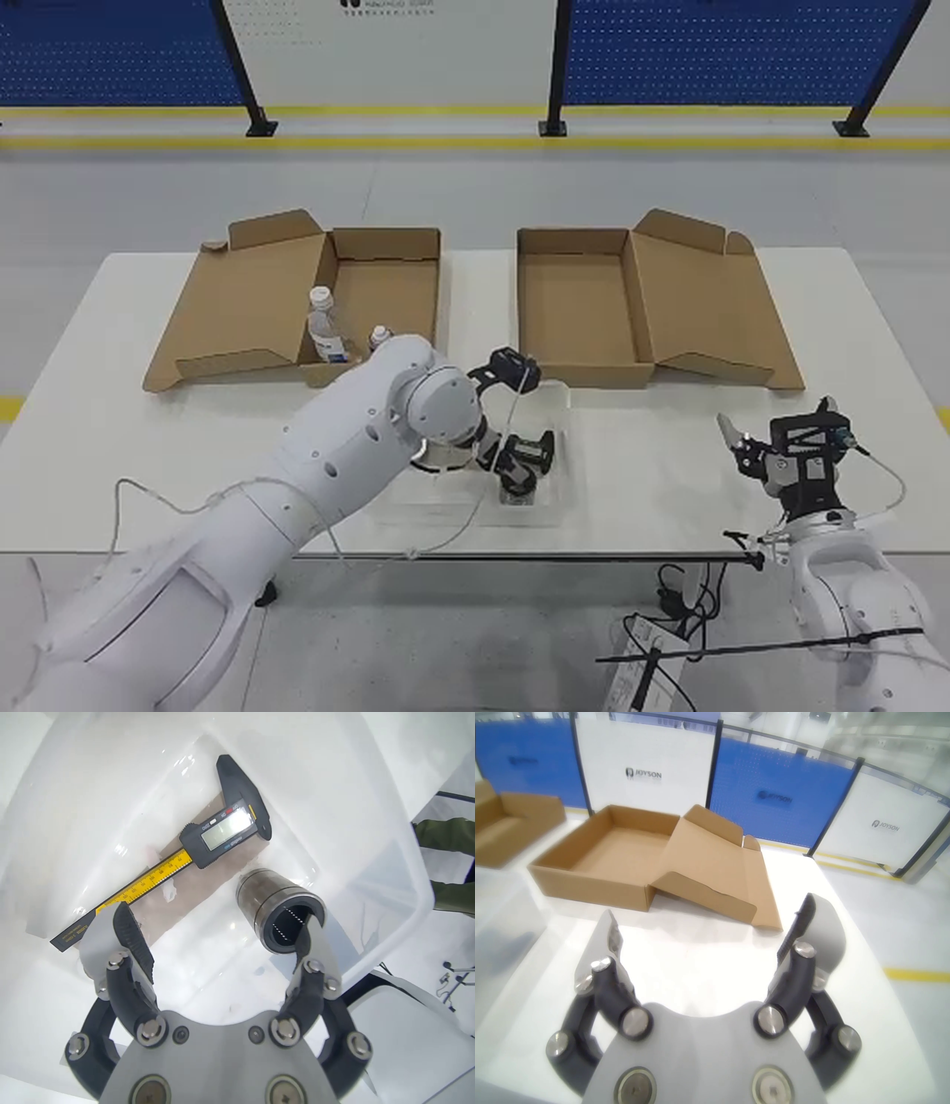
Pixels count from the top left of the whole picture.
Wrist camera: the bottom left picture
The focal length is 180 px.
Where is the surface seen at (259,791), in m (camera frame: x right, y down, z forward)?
(0.030, -0.102, 0.151)

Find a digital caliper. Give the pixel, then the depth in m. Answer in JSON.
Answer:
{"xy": [219, 836], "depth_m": 0.142}

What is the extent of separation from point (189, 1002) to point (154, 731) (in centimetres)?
28.3

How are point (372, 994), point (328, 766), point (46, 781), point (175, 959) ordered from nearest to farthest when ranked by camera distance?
point (46, 781) < point (328, 766) < point (175, 959) < point (372, 994)

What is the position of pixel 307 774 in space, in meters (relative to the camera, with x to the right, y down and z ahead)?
(0.073, -0.120, 0.150)

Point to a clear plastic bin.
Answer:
(371, 823)

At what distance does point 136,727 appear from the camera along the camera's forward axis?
4.68 inches

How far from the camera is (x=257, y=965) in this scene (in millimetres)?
230

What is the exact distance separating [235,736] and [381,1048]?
511mm

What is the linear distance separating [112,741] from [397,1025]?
0.562 metres

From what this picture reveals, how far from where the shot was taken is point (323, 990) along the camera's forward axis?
0.254 feet

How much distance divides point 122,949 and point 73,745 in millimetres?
156

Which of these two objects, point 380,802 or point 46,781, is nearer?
point 46,781

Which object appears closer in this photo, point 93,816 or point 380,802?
point 93,816

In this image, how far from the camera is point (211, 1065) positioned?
52 millimetres

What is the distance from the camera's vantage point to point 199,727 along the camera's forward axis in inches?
4.92

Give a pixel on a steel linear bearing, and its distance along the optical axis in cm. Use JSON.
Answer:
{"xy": [275, 905], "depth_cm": 11.6}

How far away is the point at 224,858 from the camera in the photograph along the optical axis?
165 mm

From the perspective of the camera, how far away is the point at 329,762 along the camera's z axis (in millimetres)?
149

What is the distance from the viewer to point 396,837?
188 mm
